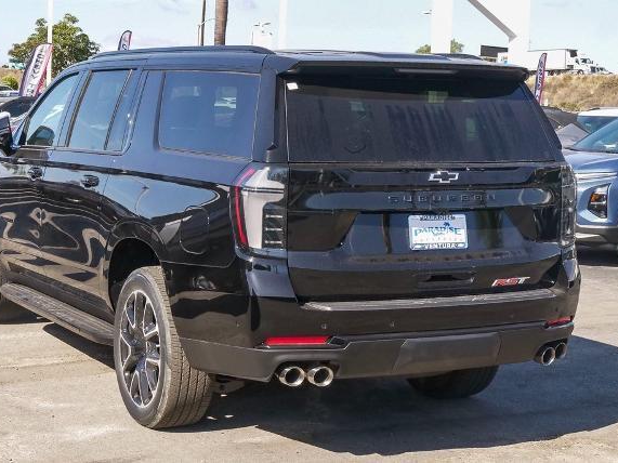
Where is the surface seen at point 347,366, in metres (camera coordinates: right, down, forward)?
(0.17, 0.60, 5.10)

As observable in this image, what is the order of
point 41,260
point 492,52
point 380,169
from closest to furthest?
point 380,169
point 41,260
point 492,52

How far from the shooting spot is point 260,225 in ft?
16.5

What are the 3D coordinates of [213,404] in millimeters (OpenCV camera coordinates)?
(-535, 969, 6440)

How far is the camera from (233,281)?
5.09 metres

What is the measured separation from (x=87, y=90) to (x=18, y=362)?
182 centimetres

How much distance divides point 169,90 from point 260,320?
65.2 inches

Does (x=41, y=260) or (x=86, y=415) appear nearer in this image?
(x=86, y=415)

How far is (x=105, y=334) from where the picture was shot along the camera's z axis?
252 inches

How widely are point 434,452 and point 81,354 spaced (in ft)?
9.63

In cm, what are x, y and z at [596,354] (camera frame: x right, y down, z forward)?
(203, 87, 811)

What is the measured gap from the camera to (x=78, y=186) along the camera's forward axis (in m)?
6.61

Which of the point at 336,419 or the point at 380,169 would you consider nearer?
the point at 380,169

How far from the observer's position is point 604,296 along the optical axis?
1076cm

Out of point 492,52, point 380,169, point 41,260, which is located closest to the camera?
point 380,169

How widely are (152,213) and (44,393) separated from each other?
1.59 meters

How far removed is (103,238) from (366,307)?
1.79 metres

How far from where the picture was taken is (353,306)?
5100mm

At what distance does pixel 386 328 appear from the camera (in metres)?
5.16

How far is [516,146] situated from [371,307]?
3.99ft

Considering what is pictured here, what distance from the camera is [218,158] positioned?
538 cm

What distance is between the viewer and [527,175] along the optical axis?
5590mm

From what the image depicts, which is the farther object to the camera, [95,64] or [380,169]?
[95,64]
